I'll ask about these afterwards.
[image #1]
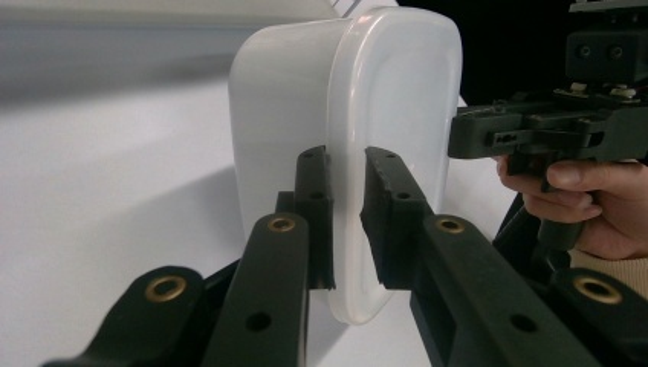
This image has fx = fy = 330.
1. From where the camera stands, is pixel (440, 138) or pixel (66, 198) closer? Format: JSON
{"answer": "pixel (66, 198)"}
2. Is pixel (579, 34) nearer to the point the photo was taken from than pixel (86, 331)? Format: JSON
{"answer": false}
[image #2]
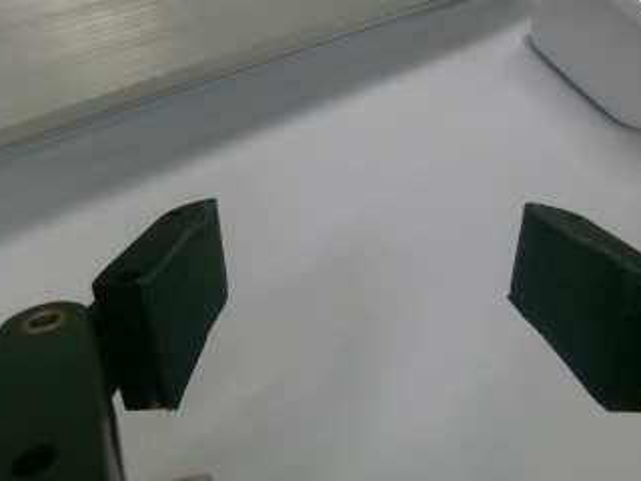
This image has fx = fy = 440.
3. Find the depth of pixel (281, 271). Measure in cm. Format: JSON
{"answer_cm": 18.9}
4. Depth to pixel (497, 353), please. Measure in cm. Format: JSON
{"answer_cm": 18.4}
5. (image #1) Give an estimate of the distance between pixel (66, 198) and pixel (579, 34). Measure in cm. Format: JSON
{"answer_cm": 30.2}
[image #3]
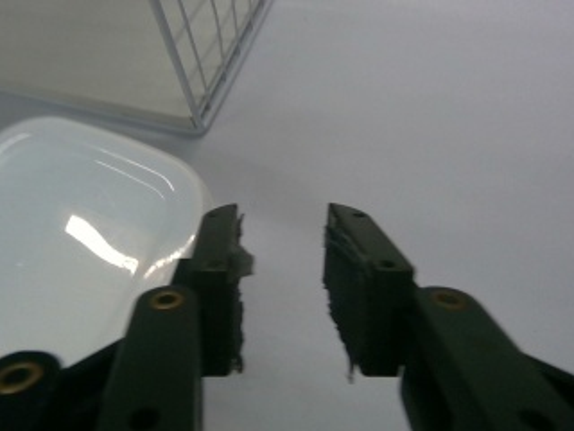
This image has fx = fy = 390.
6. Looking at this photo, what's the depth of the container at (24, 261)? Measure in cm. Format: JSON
{"answer_cm": 20.0}
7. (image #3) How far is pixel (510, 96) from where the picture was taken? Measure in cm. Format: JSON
{"answer_cm": 23.5}
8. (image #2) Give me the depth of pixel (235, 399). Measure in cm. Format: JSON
{"answer_cm": 15.9}
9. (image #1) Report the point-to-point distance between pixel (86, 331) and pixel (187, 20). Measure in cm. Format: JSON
{"answer_cm": 19.1}
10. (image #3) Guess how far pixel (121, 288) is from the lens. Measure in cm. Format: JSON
{"answer_cm": 19.2}
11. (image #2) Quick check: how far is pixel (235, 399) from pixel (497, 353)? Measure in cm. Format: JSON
{"answer_cm": 11.1}
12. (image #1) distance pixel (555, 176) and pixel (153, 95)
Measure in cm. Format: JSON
{"answer_cm": 24.4}
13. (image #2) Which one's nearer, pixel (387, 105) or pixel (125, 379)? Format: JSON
{"answer": "pixel (125, 379)"}
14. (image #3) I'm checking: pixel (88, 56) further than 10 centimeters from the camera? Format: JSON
{"answer": true}
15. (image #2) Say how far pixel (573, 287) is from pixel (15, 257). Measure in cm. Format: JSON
{"answer_cm": 19.4}
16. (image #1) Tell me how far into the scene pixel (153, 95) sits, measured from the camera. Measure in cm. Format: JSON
{"answer_cm": 19.7}
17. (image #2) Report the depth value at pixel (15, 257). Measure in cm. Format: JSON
{"answer_cm": 17.6}
